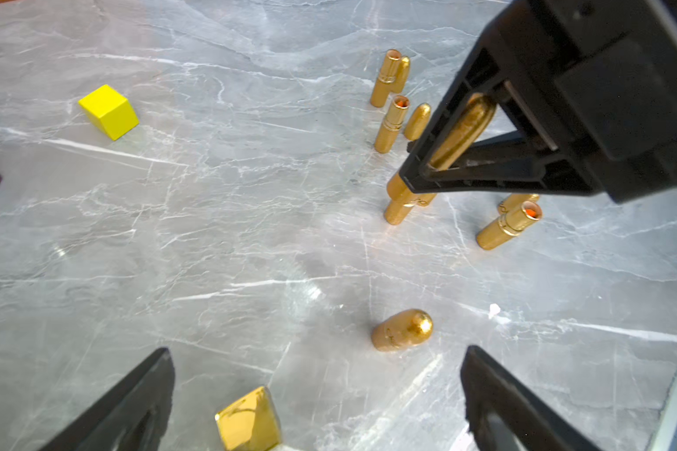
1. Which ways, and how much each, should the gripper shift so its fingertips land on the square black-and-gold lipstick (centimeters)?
Left: 3.1 cm / down: 5.4 cm / forward: 1.1 cm.
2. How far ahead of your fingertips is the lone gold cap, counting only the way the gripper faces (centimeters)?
5.8 cm.
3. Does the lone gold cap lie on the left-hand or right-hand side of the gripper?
Right.
